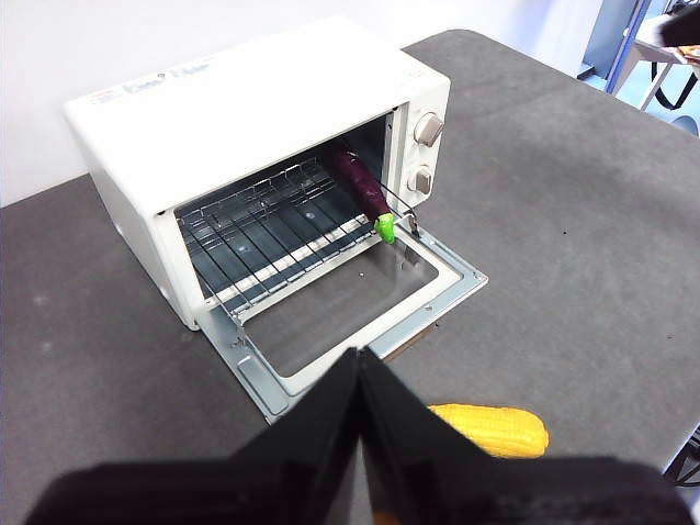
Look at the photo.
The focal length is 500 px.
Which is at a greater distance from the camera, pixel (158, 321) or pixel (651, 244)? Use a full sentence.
Comparing pixel (651, 244) and pixel (158, 321), the more distant object is pixel (651, 244).

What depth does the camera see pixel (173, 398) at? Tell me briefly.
The image puts pixel (173, 398) at a depth of 52.1 cm.

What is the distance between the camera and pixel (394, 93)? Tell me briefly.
Along the camera's viewing axis, pixel (394, 93) is 52.8 cm out.

